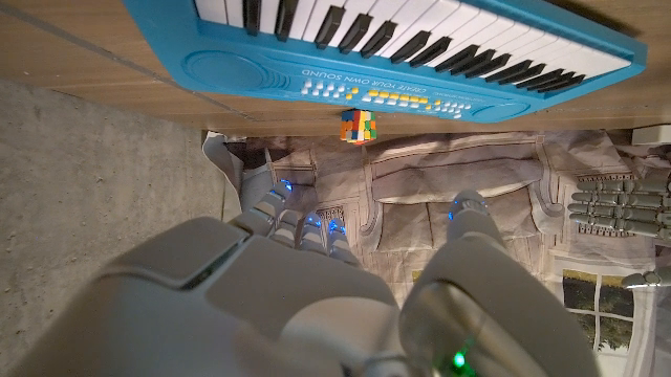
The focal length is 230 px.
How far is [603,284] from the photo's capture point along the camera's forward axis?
2.448 feet

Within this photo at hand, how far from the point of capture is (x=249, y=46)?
0.530 ft

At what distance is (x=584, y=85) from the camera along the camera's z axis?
25.0 cm

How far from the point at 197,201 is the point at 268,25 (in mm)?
716

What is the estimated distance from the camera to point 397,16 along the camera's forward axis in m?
0.15

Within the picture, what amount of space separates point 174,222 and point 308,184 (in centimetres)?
41.2

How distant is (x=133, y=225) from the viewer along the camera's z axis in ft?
1.74

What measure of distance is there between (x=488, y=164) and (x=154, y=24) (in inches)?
35.65

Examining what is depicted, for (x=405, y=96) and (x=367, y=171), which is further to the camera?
(x=367, y=171)

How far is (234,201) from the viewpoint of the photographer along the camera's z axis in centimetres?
84.3

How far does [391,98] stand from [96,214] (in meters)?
0.58

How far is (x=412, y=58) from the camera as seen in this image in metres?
0.20

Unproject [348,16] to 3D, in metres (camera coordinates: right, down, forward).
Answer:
(0.005, -0.104, 0.145)

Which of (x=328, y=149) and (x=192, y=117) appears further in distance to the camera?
(x=328, y=149)

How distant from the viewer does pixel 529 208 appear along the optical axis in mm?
796

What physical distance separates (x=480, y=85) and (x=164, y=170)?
2.321 feet

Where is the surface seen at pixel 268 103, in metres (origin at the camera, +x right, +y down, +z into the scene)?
(-0.134, -0.163, 0.441)

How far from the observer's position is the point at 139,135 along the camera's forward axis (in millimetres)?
540

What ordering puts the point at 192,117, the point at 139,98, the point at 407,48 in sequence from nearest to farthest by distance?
the point at 407,48
the point at 139,98
the point at 192,117

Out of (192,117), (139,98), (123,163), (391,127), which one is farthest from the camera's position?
(391,127)

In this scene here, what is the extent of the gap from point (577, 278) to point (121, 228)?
1305 millimetres

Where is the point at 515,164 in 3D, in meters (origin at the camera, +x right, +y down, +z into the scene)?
(0.588, -0.098, 0.780)

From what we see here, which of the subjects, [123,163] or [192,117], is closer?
[123,163]
